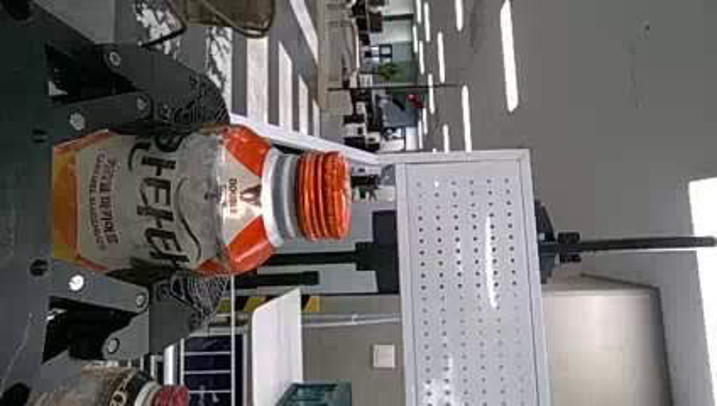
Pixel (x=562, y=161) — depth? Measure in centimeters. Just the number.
291.7
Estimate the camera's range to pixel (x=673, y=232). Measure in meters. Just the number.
1.830
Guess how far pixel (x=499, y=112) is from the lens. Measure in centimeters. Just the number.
435.0
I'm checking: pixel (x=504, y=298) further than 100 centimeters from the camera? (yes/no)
no
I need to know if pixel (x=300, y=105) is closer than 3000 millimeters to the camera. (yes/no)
no
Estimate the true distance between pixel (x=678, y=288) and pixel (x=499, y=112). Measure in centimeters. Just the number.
291.9
